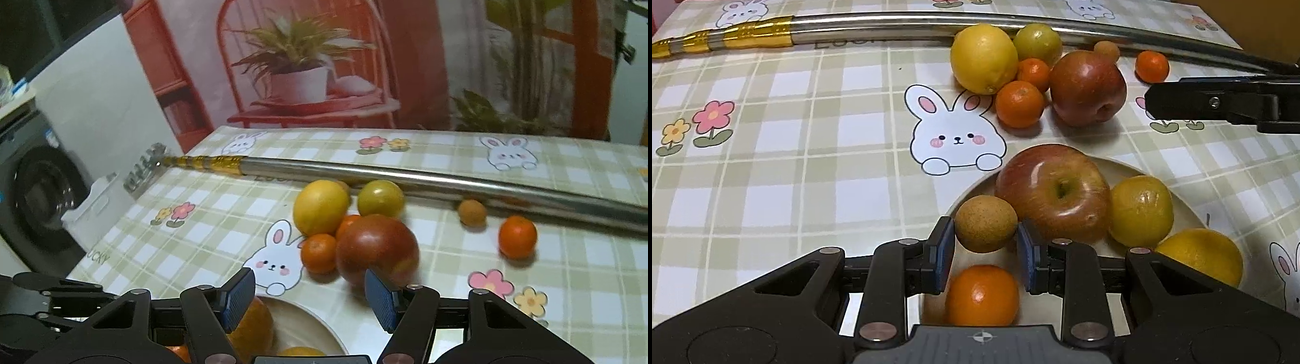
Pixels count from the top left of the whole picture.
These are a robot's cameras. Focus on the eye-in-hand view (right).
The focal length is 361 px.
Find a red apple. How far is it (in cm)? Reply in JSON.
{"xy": [1056, 193], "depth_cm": 18.8}
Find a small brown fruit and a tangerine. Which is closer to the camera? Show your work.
Small brown fruit: pixel (986, 222), depth ≈ 13.6 cm
Tangerine: pixel (982, 295), depth ≈ 16.0 cm
Comparison: 13.6 < 16.0
Answer: small brown fruit
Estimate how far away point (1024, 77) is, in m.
0.299
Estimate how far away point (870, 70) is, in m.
0.313
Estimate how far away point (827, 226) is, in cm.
20.9
